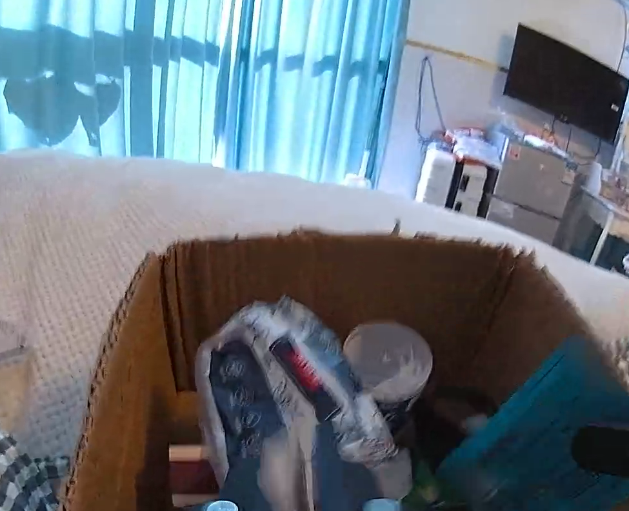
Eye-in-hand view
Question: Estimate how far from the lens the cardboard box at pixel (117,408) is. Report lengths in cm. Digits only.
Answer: 15.0

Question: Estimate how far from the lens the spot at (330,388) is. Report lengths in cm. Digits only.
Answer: 15.6

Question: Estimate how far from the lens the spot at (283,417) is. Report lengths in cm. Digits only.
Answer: 15.4

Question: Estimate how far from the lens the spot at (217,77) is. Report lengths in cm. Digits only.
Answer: 193.9

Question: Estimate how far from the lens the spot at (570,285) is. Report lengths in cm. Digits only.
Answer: 43.5

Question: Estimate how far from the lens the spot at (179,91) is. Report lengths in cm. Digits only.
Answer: 163.2

